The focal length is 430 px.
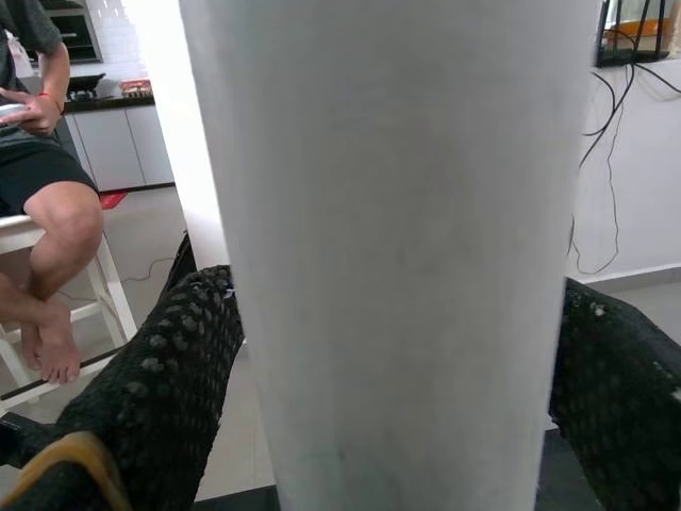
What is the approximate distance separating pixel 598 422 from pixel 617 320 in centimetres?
1.6

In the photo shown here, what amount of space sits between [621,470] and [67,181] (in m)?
1.106

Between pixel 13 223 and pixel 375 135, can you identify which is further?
pixel 13 223

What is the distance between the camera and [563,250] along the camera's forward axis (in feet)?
0.199

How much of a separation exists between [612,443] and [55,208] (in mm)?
1071

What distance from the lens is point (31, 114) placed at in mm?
970

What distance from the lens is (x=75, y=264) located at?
3.149 ft

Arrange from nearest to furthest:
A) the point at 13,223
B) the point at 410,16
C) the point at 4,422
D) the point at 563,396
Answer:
the point at 410,16 → the point at 563,396 → the point at 4,422 → the point at 13,223

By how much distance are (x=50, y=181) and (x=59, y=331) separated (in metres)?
0.400

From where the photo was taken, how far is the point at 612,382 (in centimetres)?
6.3

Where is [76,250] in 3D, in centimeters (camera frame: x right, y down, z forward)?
(-58.5, -0.1, 93.3)

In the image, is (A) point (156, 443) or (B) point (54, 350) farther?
(B) point (54, 350)

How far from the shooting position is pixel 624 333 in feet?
0.216

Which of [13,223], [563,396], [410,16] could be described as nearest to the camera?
[410,16]

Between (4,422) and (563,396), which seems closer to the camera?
(563,396)

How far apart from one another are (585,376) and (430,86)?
51 mm

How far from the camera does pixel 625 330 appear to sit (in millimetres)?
67

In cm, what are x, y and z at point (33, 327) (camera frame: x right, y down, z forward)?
(-77.4, 19.1, 106.4)

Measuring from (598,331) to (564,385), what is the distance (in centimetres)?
1.1

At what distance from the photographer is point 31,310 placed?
1037 millimetres

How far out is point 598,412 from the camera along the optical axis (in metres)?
0.065

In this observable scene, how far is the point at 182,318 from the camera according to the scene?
0.068 metres

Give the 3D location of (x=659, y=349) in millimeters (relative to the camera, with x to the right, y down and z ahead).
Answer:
(46, 14, 62)
